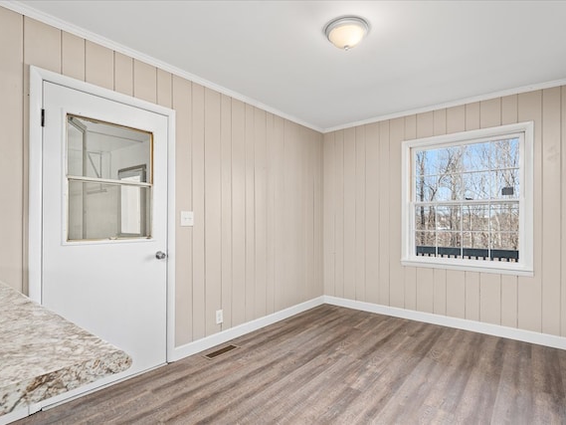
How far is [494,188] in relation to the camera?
11.8ft

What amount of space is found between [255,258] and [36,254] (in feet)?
6.78

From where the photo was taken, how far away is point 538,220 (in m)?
3.23

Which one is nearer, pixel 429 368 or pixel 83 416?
pixel 83 416

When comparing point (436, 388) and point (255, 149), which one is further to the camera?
point (255, 149)

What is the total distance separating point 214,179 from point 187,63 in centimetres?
107

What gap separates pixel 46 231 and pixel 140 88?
4.35 feet

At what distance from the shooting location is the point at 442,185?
3.98 metres

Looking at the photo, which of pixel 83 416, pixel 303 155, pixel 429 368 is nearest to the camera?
pixel 83 416

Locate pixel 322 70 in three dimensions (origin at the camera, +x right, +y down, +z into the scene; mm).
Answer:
(366, -1294, 3032)

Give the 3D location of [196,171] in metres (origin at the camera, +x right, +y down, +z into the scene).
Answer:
(-0.81, -0.39, 3.21)

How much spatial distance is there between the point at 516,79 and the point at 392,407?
10.2 ft

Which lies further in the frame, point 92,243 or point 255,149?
point 255,149

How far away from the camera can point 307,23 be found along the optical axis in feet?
7.62

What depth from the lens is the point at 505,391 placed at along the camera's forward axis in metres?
2.36

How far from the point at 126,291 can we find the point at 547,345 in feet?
12.7

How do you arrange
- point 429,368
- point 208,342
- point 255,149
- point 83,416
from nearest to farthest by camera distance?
point 83,416
point 429,368
point 208,342
point 255,149

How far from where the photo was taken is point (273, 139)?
4106 mm

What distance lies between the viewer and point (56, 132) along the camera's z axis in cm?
234

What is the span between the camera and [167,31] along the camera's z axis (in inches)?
96.6

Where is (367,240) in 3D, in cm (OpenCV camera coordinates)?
(114, 37, 447)

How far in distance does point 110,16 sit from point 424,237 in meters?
3.79

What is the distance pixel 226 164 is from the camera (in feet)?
11.5
